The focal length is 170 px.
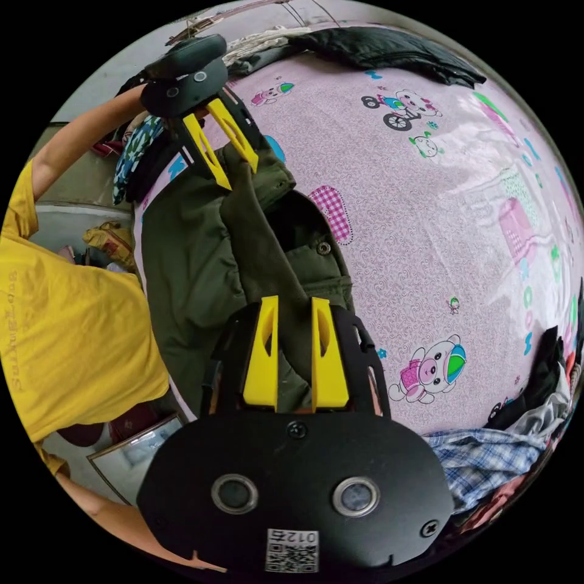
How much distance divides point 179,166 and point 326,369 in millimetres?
541

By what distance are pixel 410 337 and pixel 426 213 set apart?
0.545ft

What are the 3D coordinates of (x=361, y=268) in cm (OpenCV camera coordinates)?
(8.4, -3.7, 20.3)

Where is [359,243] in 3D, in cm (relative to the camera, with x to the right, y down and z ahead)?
(8.2, -6.9, 20.1)

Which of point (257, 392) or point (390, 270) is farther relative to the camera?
point (390, 270)

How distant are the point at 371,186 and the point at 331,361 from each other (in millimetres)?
228

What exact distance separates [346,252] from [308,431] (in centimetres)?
20.2

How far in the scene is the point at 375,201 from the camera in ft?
0.616

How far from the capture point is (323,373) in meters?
0.068

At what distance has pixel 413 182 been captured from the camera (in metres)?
0.166

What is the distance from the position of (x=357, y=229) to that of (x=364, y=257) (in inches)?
1.44

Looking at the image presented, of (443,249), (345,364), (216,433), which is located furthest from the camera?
(443,249)

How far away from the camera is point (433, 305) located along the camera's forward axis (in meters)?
0.176

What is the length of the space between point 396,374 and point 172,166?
0.682 metres

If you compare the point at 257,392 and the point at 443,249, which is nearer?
the point at 257,392

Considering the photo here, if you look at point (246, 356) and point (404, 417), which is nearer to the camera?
point (246, 356)

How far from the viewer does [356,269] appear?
0.205 metres

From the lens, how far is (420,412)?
18.8 centimetres

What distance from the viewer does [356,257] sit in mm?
204

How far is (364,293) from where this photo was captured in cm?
20.5

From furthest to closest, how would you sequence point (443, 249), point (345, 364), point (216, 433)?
point (443, 249), point (345, 364), point (216, 433)

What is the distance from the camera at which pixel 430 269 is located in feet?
0.571

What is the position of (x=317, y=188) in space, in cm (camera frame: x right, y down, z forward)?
(3.2, -15.4, 21.0)
